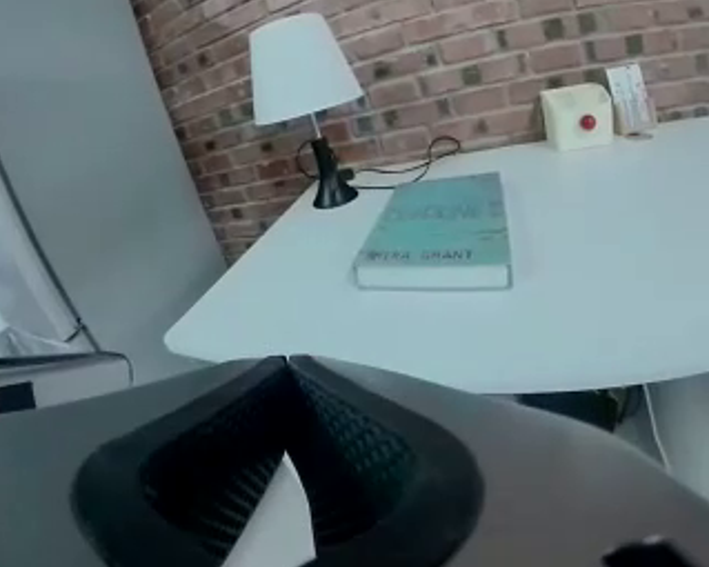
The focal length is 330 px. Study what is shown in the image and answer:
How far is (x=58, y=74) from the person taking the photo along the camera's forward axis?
16.42 inches

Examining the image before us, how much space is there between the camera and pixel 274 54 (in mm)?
431

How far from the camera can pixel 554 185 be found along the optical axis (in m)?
0.473

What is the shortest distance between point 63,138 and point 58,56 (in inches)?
7.24

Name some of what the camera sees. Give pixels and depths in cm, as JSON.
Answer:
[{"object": "red button", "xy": [587, 118], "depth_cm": 49.9}]

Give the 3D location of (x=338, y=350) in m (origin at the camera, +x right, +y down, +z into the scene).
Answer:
(-0.014, 0.062, 0.321)

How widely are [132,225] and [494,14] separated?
0.905 meters

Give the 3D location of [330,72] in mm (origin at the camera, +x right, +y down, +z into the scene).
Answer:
(-31, -331, 458)

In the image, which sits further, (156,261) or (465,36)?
(156,261)

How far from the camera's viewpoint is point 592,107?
0.491 metres

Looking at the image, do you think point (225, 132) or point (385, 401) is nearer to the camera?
point (385, 401)

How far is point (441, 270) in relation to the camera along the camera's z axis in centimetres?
33.8

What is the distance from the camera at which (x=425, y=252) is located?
0.358 meters

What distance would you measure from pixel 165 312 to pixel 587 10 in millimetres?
1145

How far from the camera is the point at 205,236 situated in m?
0.896

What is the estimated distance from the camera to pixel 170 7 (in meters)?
0.585

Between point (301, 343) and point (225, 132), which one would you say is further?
point (225, 132)

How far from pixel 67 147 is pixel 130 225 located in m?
0.222
